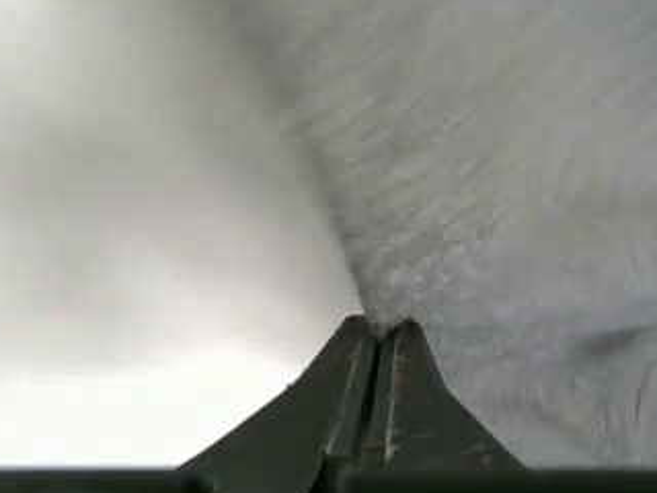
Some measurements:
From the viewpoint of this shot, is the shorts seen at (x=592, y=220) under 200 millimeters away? no
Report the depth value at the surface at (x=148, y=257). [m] 0.250 meters
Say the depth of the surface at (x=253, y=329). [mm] 272 millimeters
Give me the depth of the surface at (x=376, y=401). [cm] 10.3 centimeters
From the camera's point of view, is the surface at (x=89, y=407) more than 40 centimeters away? no
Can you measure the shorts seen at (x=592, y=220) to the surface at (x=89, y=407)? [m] 0.176 meters
